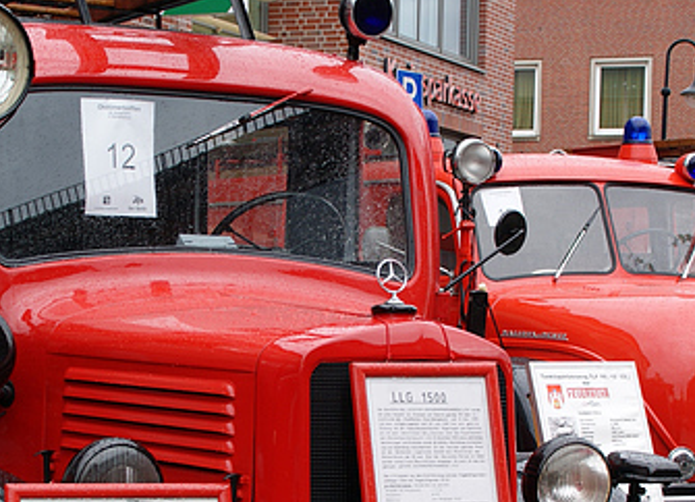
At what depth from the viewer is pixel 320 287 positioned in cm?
470

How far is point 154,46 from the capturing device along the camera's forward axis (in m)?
4.90

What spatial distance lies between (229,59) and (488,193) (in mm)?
4851

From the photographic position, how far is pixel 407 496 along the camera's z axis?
147 inches

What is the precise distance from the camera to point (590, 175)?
9891mm

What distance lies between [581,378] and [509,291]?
207cm

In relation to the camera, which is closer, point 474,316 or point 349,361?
point 349,361

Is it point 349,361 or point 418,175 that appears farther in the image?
point 418,175

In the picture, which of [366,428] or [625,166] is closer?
[366,428]

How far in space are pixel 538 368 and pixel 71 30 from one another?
3.01m

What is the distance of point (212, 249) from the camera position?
15.4ft

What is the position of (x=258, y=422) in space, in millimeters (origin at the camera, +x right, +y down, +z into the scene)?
(-211, 405, 3746)

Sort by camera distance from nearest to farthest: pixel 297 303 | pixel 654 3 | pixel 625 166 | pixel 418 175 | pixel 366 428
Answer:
1. pixel 366 428
2. pixel 297 303
3. pixel 418 175
4. pixel 625 166
5. pixel 654 3

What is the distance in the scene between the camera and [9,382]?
4.21m

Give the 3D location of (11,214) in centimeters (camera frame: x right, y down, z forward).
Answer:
(-95, -10, 447)

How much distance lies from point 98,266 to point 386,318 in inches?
40.6

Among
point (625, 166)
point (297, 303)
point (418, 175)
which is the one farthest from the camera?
point (625, 166)

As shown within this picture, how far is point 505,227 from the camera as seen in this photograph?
208 inches

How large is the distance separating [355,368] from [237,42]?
173 cm

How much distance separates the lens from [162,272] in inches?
179

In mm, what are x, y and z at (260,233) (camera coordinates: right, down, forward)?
(-263, -53, 4804)

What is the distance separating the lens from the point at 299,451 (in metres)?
3.69

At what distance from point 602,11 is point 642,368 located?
129ft
